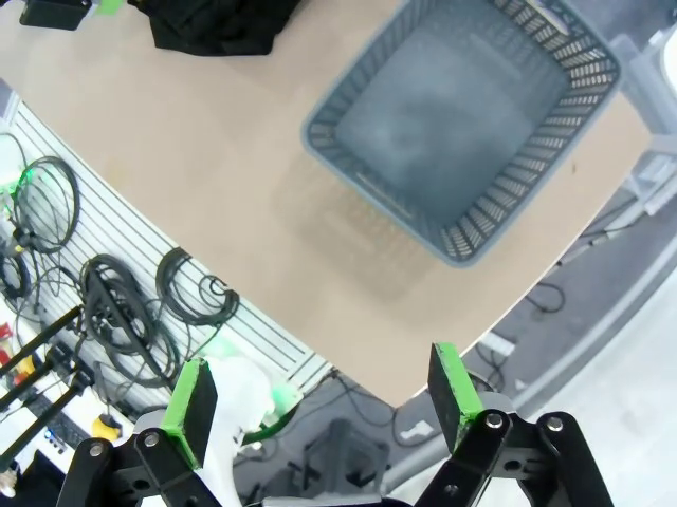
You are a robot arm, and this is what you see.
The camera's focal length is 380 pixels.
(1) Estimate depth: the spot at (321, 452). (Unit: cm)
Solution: approx. 173.7 centimeters
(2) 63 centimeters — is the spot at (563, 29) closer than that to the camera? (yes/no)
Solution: yes
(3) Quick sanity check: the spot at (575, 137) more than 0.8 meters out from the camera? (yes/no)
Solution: no
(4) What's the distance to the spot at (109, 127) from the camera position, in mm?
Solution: approx. 512 millimeters
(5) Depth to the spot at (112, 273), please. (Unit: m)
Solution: approx. 0.752 meters
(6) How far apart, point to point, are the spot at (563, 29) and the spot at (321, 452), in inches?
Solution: approx. 74.4 inches
